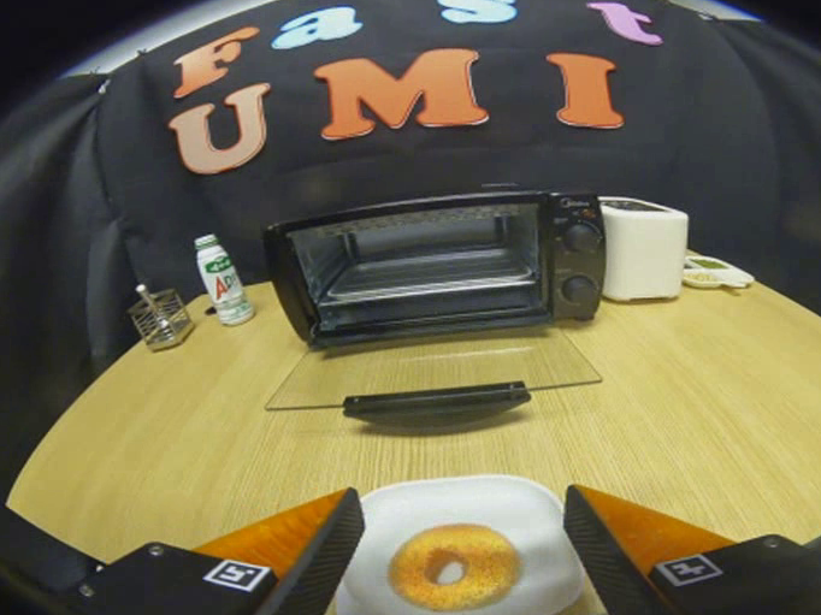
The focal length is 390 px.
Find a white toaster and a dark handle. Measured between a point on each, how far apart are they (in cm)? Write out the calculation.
White toaster: pixel (643, 248), depth ≈ 44.3 cm
Dark handle: pixel (436, 401), depth ≈ 30.1 cm
Offset in the image plane ≈ 31.9 cm
Depth offset = 44.3 - 30.1 = 14.2 cm
Distance = sqrt(offset in the image plane^2 + depth offset^2) = sqrt(31.9^2 + 14.2^2) = 34.9 cm
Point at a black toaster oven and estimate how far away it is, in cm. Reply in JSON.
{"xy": [436, 264], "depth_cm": 51.6}
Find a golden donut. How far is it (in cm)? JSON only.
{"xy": [455, 566], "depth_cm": 21.5}
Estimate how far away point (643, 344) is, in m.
0.40
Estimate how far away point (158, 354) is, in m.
0.53
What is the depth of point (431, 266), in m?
0.51
